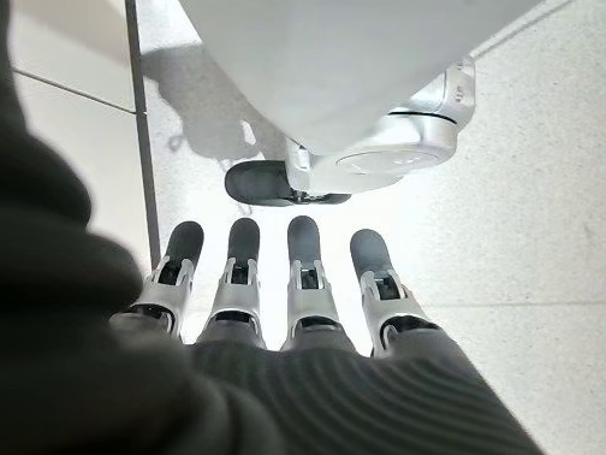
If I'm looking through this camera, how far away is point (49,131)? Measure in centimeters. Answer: 27.1 cm
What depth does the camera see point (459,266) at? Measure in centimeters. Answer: 57.1 cm
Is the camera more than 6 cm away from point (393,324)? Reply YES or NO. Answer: YES
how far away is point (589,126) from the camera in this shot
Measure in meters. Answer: 0.575 m
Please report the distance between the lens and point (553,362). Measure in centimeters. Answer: 59.4 cm
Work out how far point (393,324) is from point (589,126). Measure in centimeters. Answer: 64.1 cm
